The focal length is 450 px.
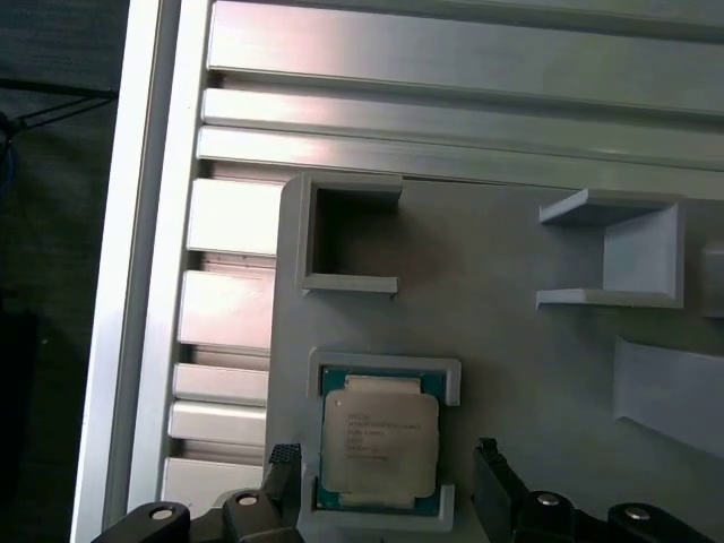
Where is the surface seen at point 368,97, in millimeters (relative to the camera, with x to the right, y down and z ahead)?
(4, -78, 197)

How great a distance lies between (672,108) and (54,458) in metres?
1.287

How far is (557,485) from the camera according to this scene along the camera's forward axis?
0.181 meters

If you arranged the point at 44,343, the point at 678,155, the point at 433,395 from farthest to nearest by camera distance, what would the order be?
the point at 44,343, the point at 678,155, the point at 433,395

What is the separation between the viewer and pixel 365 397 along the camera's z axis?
16.8 centimetres

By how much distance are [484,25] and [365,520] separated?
0.212 meters

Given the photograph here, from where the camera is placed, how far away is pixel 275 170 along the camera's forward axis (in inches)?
7.72

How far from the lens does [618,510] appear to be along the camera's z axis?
0.101 m

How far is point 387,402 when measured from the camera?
168 mm

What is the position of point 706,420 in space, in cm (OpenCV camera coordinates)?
(10.7, 4.5, 13.8)

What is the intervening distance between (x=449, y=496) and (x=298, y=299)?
9.6 centimetres

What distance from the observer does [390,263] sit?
18.5cm

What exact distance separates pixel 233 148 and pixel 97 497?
160 mm

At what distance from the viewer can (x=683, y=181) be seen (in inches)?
7.58

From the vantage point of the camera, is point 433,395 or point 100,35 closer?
point 433,395

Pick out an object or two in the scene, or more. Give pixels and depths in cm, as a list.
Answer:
- cpu (380,437): 16.7 cm
- grey plastic fixture (510,329): 18.4 cm

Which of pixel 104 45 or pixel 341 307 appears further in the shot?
pixel 104 45

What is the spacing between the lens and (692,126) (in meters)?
0.196
